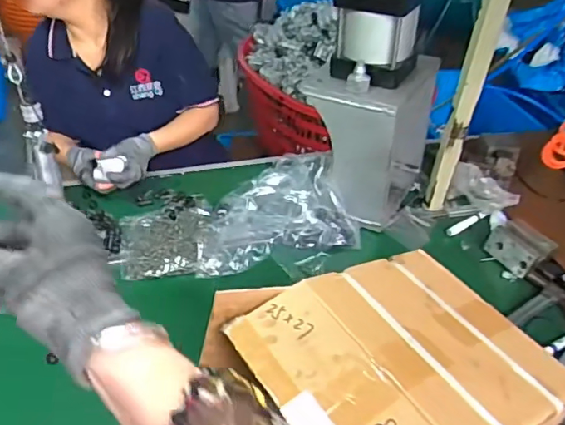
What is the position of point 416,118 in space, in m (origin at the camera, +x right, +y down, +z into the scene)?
(0.327, -0.228, 1.263)

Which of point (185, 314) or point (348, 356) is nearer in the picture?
point (348, 356)

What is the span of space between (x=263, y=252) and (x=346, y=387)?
19.24 inches

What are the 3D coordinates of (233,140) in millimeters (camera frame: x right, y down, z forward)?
(-204, -303, 2177)

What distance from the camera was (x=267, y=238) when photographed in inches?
40.52

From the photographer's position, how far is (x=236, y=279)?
38.58 inches

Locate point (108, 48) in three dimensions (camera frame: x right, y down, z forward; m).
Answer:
(-0.384, -0.360, 1.146)

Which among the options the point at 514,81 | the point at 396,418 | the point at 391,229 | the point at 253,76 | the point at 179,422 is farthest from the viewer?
the point at 514,81

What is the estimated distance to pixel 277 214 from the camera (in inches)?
40.44

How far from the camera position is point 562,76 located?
1.933 meters

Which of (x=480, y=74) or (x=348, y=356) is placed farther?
(x=480, y=74)

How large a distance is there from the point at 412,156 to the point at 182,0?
6.385 feet

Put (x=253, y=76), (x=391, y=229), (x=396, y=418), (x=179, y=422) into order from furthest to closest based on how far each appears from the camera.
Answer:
(x=253, y=76)
(x=391, y=229)
(x=396, y=418)
(x=179, y=422)

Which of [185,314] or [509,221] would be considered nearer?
[185,314]

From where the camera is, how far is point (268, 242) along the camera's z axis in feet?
3.301

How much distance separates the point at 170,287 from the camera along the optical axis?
3.223 feet

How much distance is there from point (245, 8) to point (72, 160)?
1535 mm

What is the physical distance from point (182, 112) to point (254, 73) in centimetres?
38.4

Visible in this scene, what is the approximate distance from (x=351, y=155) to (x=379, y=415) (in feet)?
1.977

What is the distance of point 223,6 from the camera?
241.1 cm

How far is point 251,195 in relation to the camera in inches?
41.94

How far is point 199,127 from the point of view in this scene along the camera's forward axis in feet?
4.117

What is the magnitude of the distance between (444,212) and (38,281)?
104.7 centimetres
